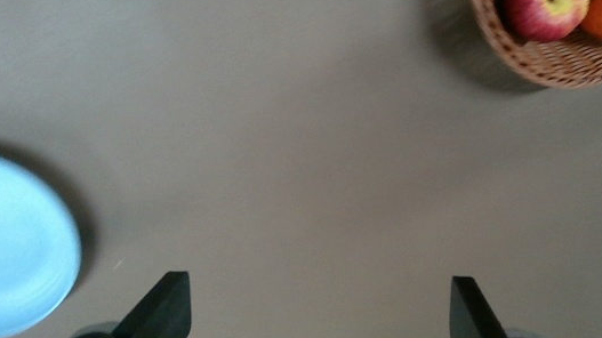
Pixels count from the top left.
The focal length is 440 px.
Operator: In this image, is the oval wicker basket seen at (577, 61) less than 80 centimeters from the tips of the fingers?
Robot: Yep.
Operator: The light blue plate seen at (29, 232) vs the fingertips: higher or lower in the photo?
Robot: Higher.
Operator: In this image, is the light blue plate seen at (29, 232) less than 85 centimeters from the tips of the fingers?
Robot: Yep.
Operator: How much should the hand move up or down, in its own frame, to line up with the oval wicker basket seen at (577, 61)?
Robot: Up by 11.1 centimeters.
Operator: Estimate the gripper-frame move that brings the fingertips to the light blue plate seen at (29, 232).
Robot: Left by 29.9 centimeters, down by 5.6 centimeters, forward by 25.6 centimeters.
